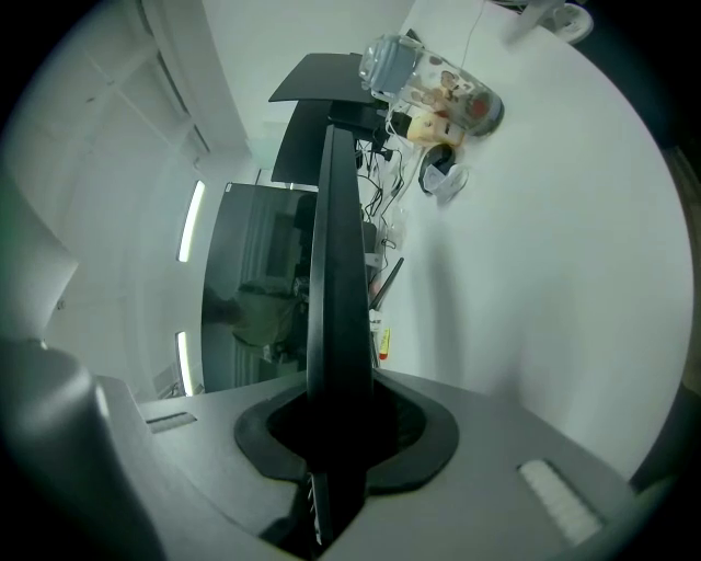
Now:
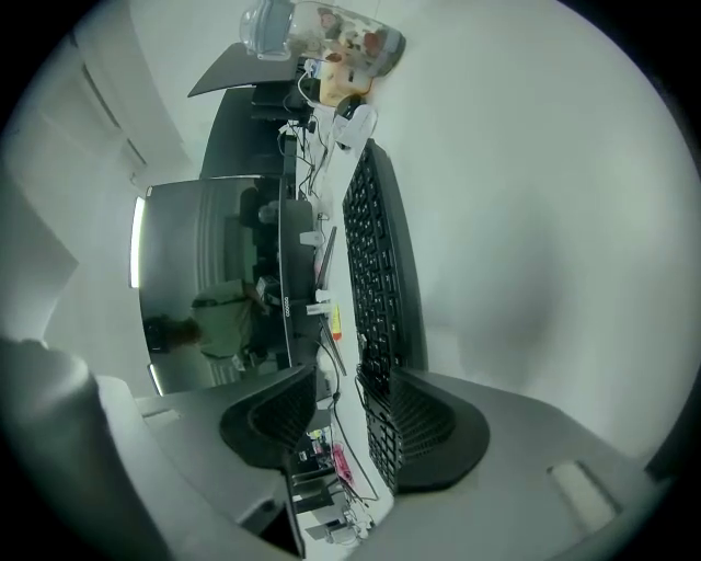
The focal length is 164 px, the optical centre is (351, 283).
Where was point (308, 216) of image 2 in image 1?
[370, 237]
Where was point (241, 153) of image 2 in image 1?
[313, 163]
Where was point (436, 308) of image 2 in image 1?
[490, 358]
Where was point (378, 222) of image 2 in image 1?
moved
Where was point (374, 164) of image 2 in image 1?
moved
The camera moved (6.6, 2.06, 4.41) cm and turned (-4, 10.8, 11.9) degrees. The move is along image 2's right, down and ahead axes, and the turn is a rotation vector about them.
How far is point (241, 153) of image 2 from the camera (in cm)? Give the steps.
In image 1: (313, 163)
Lens distortion: too large to triangulate
Depth ≈ 53.8 cm
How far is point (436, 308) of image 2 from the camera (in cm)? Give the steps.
In image 1: (490, 358)
Lens distortion: too large to triangulate
Depth ≈ 13.3 cm
